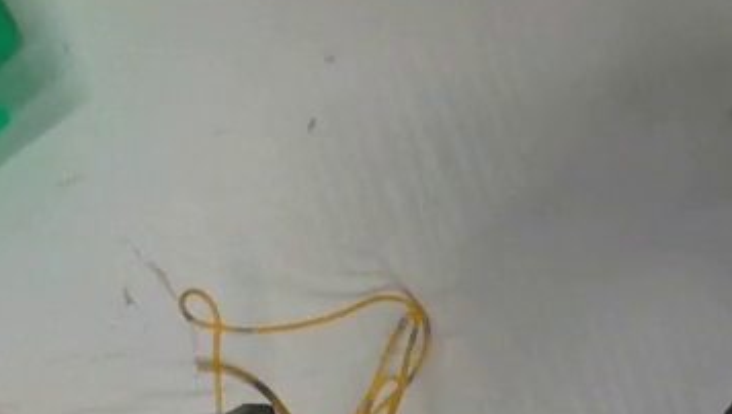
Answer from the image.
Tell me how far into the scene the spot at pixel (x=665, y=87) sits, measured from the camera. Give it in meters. 0.174 meters
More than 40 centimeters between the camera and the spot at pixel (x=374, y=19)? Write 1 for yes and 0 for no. 0
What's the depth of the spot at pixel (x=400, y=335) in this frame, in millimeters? 222 millimeters
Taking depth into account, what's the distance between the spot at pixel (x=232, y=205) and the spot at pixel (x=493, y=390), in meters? 0.084 meters
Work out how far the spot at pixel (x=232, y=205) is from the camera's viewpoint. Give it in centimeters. 24.0 centimeters
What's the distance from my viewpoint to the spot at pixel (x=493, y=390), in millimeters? 212 millimeters
